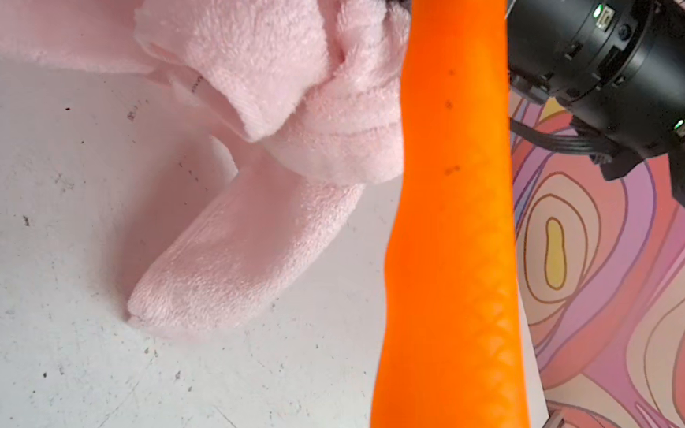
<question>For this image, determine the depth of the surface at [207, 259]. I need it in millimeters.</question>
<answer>Around 276 mm</answer>
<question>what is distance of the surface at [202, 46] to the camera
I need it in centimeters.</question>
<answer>Around 17.2 cm</answer>
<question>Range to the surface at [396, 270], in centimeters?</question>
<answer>Around 8.7 cm</answer>
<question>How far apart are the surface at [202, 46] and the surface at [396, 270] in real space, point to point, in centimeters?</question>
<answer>Around 11.3 cm</answer>
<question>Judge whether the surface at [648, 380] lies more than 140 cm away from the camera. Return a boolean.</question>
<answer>False</answer>
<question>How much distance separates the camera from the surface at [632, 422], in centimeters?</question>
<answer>Around 64.8 cm</answer>
